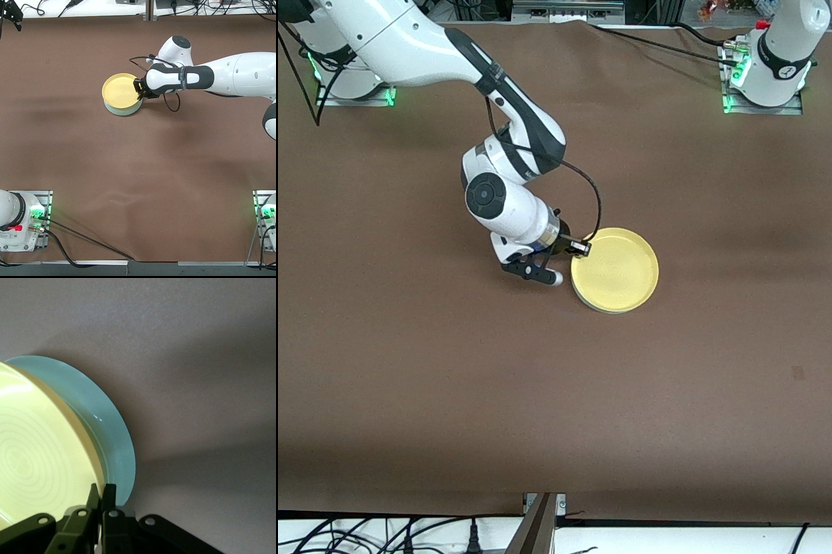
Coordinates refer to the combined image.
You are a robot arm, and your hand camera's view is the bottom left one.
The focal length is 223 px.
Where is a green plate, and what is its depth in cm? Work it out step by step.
Position in the image: (102, 409)
Edge pixels: (39, 355), (134, 478)
Apparent size = sqrt((134 - 39)**2 + (478 - 355)**2) = 155 px
Physical size ~ 13.0 cm
Depth = focal length * physical size / apparent size = 223 * 13.0 / 155 = 18.7 cm
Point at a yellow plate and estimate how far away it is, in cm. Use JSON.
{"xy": [8, 451], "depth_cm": 18.6}
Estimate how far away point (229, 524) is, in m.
0.176
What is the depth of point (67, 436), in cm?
15.6
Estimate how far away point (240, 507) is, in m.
0.167
